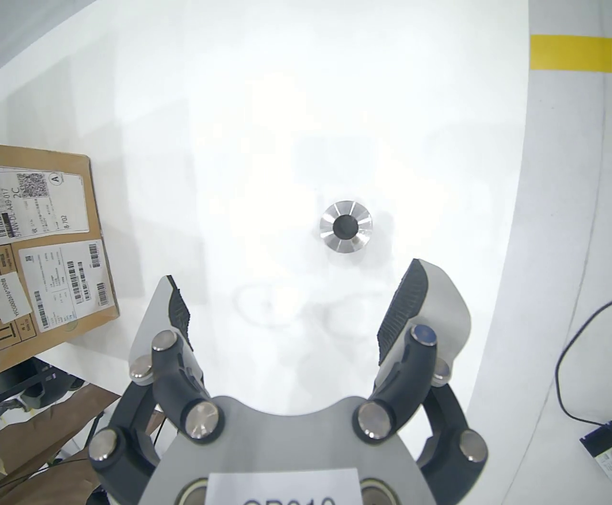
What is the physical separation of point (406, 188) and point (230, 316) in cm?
23.4

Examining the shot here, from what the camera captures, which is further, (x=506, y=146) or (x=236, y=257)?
(x=236, y=257)

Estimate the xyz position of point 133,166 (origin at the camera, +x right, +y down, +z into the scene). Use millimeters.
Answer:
(-204, -101, 272)

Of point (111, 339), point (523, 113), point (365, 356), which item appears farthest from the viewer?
point (111, 339)

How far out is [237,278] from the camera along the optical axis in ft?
0.86

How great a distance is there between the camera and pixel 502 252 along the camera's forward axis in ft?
0.60

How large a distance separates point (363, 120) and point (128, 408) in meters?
0.23

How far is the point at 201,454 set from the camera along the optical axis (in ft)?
0.17

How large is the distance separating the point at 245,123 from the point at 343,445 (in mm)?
247

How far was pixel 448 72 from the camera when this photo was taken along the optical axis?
167mm

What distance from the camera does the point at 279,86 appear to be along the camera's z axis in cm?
20.5

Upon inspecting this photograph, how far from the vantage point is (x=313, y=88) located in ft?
0.65

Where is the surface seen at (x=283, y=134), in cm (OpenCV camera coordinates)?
(-1.7, -10.8, 21.4)

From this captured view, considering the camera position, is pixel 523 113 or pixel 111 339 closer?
pixel 523 113

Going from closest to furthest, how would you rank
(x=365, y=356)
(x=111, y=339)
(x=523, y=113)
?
(x=523, y=113), (x=365, y=356), (x=111, y=339)

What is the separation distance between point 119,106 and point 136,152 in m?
0.06

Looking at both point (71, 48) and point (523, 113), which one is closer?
point (523, 113)

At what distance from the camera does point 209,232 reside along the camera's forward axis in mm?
260

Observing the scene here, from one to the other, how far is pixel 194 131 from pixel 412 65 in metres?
0.21

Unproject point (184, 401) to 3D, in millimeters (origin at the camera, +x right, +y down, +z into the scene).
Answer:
(-32, 42, 63)

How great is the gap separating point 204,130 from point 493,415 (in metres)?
1.23

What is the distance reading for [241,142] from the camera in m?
0.23

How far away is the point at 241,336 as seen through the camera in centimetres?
27.8
